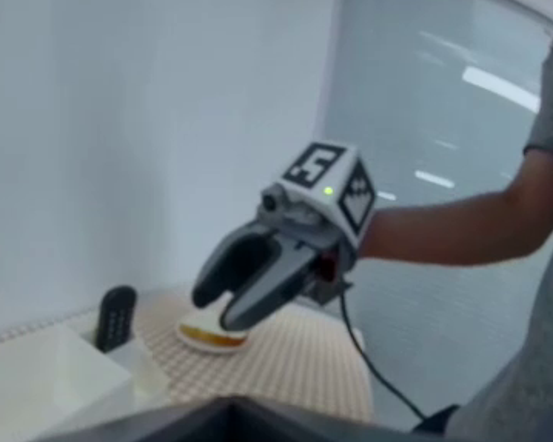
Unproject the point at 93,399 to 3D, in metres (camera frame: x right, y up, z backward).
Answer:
(-0.130, -0.124, -0.101)

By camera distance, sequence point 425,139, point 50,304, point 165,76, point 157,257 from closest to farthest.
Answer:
point 50,304
point 165,76
point 157,257
point 425,139

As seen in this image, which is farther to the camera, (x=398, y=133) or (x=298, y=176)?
(x=398, y=133)

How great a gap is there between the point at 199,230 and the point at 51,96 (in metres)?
0.573

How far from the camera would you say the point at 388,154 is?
78.2 cm

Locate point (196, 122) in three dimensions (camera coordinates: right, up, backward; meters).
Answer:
(-0.221, 0.297, -0.656)

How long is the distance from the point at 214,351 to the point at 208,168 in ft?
1.925

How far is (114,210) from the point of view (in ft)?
1.450

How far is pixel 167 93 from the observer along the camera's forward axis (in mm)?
520

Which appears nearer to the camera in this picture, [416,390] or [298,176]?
[298,176]

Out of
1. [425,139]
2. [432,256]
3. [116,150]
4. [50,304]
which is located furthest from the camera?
[425,139]

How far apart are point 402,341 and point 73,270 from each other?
98.4cm

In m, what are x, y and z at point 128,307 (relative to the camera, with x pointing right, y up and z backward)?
(-0.154, -0.085, -0.199)

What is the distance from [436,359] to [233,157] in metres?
1.038

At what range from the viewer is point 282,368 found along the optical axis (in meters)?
0.377

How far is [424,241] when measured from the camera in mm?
249

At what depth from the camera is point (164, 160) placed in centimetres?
56.6

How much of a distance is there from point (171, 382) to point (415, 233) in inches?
14.67

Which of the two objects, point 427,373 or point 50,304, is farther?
point 427,373

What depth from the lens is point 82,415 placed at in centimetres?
8.8

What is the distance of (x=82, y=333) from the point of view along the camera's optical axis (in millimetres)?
175

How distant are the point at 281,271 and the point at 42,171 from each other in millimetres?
430

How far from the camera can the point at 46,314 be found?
289 mm
